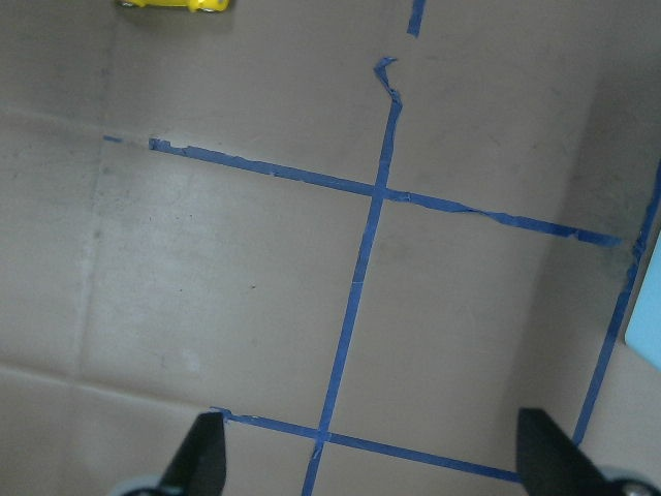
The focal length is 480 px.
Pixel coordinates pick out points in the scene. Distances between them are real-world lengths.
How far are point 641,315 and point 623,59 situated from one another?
0.22m

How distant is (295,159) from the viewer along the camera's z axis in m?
0.42

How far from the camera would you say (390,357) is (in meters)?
0.45

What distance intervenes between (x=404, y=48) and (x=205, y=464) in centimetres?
37.4

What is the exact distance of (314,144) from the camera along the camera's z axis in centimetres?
42.3

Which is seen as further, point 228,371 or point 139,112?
point 228,371

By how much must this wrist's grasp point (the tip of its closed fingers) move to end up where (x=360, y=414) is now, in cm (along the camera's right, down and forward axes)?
(1.3, 10.5, 30.2)

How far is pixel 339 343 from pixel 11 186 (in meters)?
0.34

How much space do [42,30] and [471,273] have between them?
43.7 centimetres

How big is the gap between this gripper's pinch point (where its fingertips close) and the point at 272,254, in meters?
0.29

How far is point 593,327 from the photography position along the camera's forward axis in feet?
1.45

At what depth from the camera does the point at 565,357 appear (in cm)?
44.6

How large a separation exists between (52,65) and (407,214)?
341 mm

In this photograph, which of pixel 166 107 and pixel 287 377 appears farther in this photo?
pixel 287 377

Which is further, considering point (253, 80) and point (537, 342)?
point (537, 342)

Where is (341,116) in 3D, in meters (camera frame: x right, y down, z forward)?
(0.004, -0.113, 0.418)

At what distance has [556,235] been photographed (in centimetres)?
42.8

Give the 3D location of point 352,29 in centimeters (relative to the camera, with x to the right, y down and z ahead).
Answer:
(1.4, -18.3, 40.6)

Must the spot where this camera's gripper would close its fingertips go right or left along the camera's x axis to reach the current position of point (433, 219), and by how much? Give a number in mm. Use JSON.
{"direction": "right", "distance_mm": 76}

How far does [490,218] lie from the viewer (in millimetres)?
428

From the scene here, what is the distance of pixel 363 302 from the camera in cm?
44.4

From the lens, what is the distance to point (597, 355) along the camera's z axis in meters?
0.45

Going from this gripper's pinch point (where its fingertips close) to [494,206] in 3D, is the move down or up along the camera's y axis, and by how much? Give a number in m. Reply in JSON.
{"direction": "up", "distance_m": 0.095}

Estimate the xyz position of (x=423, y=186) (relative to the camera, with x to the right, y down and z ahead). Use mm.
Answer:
(78, -52, 425)

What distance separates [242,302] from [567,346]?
307 millimetres
